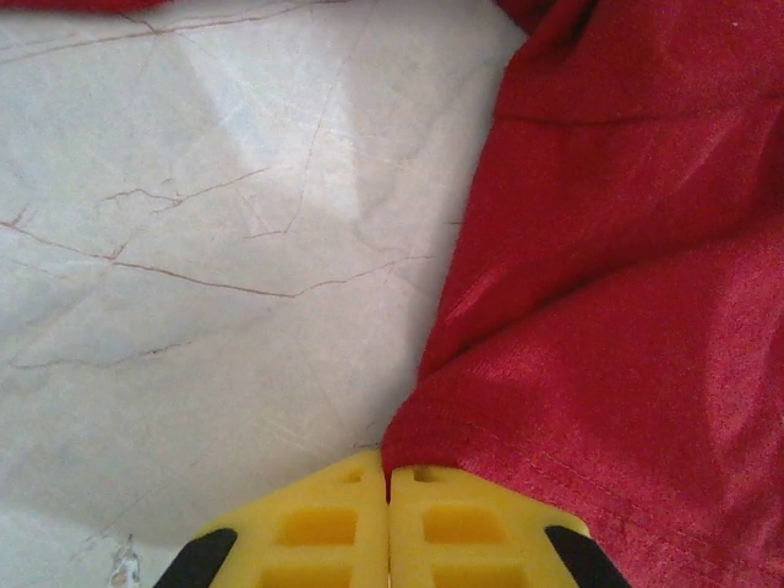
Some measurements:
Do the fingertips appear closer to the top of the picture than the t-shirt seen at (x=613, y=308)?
No.

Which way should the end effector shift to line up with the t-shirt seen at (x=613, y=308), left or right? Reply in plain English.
Measured against the claw, the t-shirt seen at (x=613, y=308) lies right.

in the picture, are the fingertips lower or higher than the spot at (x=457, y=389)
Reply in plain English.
In the picture, the fingertips appear lower than the spot at (x=457, y=389).

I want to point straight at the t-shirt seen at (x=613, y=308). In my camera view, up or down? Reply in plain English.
In the camera picture, the jaws need to travel toward the t-shirt seen at (x=613, y=308) by going up.

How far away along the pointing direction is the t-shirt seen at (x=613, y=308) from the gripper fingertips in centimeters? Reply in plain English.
The fingertips would come level with the t-shirt seen at (x=613, y=308) after a forward move of 2.3 cm.

